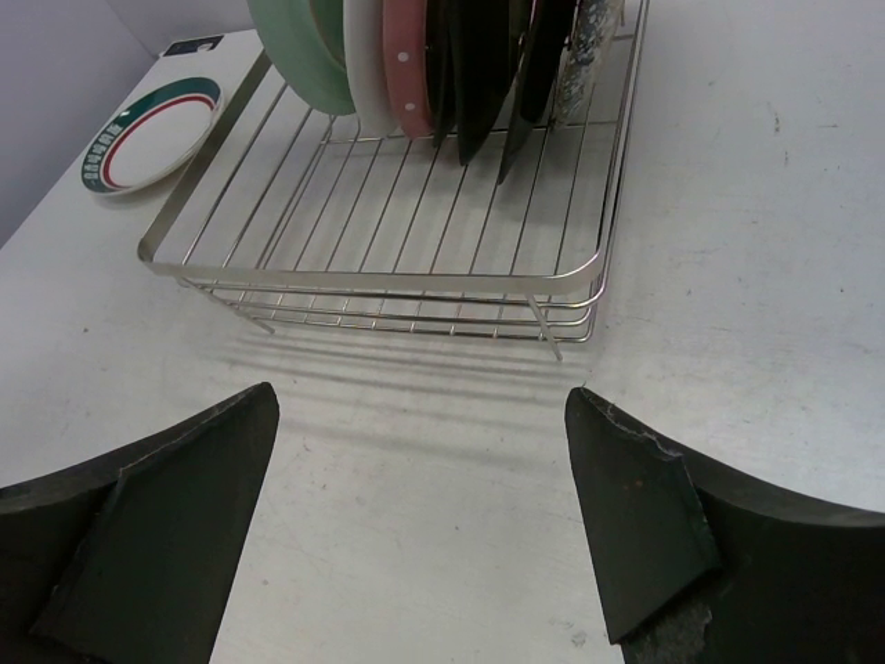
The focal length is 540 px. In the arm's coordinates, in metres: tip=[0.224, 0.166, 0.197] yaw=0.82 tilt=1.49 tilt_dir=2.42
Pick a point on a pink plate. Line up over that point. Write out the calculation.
Pink plate: pixel (401, 47)
Where the gripper would land: (540, 550)
Gap right in the image ≈ -0.040 m
Gap up in the image ≈ 0.294 m
Image right, in the arm's axes = (cos(yaw), sin(yaw)) = (cos(0.82), sin(0.82)) = (0.682, 0.731)
Image up, in the arm's axes = (-sin(yaw), cos(yaw)) = (-0.731, 0.682)
Move = gap right × image right + gap up × image up = -0.040 × (0.682, 0.731) + 0.294 × (-0.731, 0.682) = (-0.242, 0.171) m
Target = tip + move = (0.224, 0.166) + (-0.242, 0.171) = (-0.018, 0.337) m
Distance to move = √((-0.242)² + 0.171²) = 0.296 m
Already lined up (within 0.02 m)? 0.296 ≥ 0.02, so no
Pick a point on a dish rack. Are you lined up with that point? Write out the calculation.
Dish rack: pixel (299, 220)
Where the gripper would land: (540, 550)
Gap right in the image ≈ -0.195 m
Gap up in the image ≈ 0.304 m
Image right, in the arm's axes = (cos(yaw), sin(yaw)) = (cos(0.82), sin(0.82)) = (0.682, 0.731)
Image up, in the arm's axes = (-sin(yaw), cos(yaw)) = (-0.731, 0.682)
Move = gap right × image right + gap up × image up = -0.195 × (0.682, 0.731) + 0.304 × (-0.731, 0.682) = (-0.355, 0.065) m
Target = tip + move = (0.224, 0.166) + (-0.355, 0.065) = (-0.131, 0.231) m
Distance to move = √((-0.355)² + 0.065²) = 0.361 m
Lined up (within 0.02 m)? 0.361 ≥ 0.02, so no
